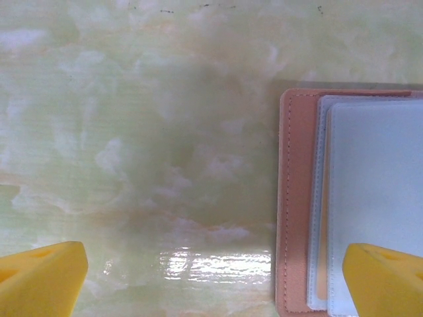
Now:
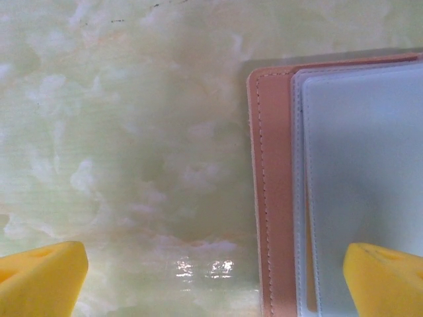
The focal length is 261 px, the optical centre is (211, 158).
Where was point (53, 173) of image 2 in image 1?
[77, 148]
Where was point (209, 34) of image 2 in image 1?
[251, 41]
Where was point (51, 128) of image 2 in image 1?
[81, 103]
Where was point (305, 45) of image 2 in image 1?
[328, 67]
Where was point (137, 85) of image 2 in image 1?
[178, 75]
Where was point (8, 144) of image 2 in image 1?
[30, 113]
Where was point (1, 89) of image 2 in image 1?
[31, 55]
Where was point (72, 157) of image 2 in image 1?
[100, 135]
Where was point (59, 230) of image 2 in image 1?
[75, 207]
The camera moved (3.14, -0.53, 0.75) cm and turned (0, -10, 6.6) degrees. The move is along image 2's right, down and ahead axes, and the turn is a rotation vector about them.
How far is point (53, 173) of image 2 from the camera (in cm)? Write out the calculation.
In image 1: (77, 148)
Lens distortion: small
Without the rotation = (77, 148) rotated by (0, 10, -6.6) degrees = (130, 161)
Parallax in x = 130 - 53 = 77 px
Pixels from centre = 130 - 211 = -81 px
Depth = (focal length * move right - pixels from centre * move ahead) / parallax = (261 * 3.14 - (-81) * 0.75) / 77 = (819.54 - (-60.75)) / 77 = 880.29 / 77 = 11.4 cm
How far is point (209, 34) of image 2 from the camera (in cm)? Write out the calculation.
In image 1: (251, 41)
Lens distortion: small
Without the rotation = (251, 41) rotated by (0, 10, -6.6) degrees = (285, 30)
Parallax in x = 285 - 209 = 76 px
Pixels from centre = 285 - 211 = 74 px
Depth = (focal length * move right - pixels from centre * move ahead) / parallax = (261 * 3.14 - 74 * 0.75) / 76 = (819.54 - 55.5) / 76 = 764.04 / 76 = 10.1 cm
